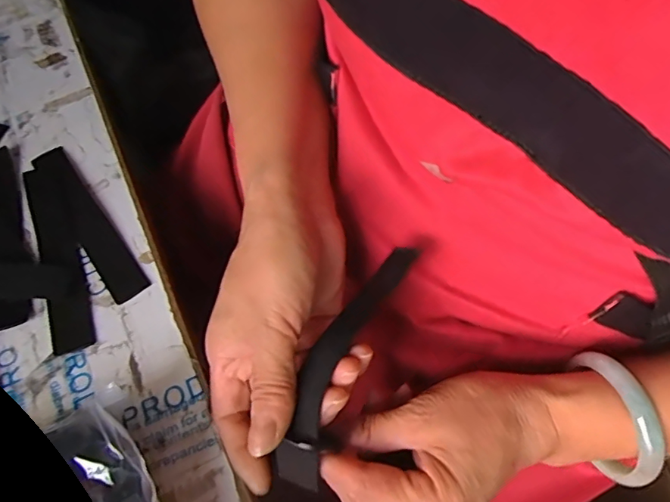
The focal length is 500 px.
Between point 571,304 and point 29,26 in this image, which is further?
point 29,26

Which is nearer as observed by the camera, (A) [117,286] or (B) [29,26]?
(A) [117,286]

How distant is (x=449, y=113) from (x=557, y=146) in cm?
4.9

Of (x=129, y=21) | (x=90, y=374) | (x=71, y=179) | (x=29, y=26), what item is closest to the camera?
(x=90, y=374)

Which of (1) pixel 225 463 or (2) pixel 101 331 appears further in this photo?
(2) pixel 101 331

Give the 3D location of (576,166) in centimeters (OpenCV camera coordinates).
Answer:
(9.9, -3.5, 20.3)

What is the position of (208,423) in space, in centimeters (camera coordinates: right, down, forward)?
(-7.1, 9.8, 28.0)

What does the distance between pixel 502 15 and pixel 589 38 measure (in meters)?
0.033

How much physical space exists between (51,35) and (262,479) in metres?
0.404

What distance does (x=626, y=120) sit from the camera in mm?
176

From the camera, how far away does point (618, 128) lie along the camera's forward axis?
180mm

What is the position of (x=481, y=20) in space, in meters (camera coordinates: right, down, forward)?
(0.056, -0.088, 0.188)

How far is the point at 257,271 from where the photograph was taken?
242mm

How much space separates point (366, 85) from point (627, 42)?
0.122 meters

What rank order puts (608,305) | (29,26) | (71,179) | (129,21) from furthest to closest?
(129,21) → (29,26) → (71,179) → (608,305)

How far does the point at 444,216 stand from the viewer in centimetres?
26.6

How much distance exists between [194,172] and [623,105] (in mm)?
316

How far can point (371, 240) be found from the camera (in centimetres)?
30.0

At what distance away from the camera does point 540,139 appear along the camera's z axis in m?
0.208

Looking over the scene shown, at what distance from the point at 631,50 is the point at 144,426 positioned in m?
0.288

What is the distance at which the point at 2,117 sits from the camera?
388 mm

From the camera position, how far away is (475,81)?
0.208m

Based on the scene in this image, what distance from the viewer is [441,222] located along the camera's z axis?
0.270 meters
